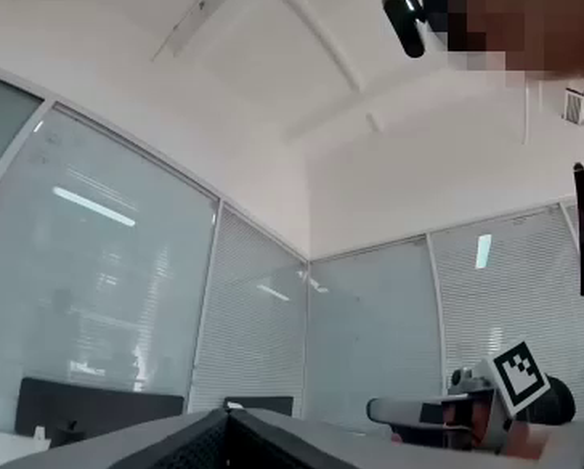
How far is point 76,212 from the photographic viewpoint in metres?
0.887

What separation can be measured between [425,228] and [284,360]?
1.724 metres

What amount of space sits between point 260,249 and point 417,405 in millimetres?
1872

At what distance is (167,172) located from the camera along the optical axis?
1466 millimetres

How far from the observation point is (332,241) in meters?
2.684

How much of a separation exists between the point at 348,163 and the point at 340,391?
8.341 ft

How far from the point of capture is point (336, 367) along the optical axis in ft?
6.487

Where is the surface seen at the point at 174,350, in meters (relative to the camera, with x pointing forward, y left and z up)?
(1.088, 0.621, -0.620)

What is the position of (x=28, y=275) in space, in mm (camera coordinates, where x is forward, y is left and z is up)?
(616, 1067, -107)

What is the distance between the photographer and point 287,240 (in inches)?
95.91

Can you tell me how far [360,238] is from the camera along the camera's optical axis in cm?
253.5

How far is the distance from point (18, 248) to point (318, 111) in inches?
123.14

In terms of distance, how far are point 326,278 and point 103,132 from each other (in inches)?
88.16

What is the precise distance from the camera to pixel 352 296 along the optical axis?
2257 millimetres

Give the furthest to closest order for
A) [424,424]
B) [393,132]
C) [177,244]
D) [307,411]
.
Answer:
[393,132] > [307,411] > [177,244] > [424,424]

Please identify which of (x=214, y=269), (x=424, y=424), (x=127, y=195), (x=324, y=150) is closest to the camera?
(x=424, y=424)

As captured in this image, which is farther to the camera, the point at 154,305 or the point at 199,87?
the point at 199,87

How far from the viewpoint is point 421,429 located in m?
0.196

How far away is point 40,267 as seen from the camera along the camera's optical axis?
2.212 ft

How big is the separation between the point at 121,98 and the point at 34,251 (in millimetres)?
1169

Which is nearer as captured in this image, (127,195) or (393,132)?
(127,195)

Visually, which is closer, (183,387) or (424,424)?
(424,424)

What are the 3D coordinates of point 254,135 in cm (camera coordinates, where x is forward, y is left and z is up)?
(255.3, 36.1, 105.2)
